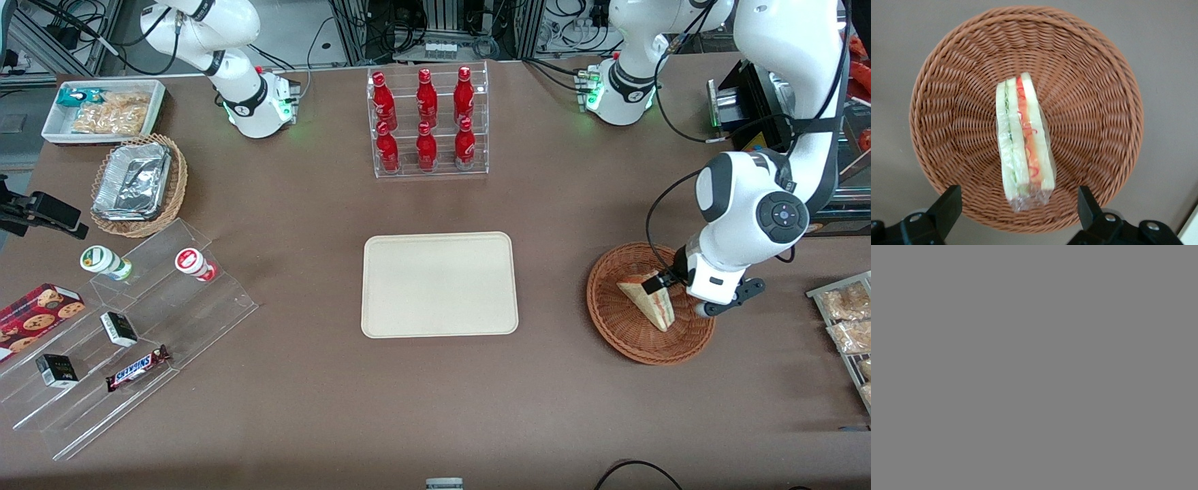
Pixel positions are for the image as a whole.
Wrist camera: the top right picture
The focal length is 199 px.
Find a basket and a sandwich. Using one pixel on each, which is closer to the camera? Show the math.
Basket: pixel (1101, 102), depth ≈ 27.9 cm
Sandwich: pixel (1023, 143), depth ≈ 20.4 cm
Compare the depths: 20.4 < 27.9
Answer: sandwich
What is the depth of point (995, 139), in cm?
29.2
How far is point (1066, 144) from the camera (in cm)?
29.3
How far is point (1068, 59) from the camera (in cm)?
27.2
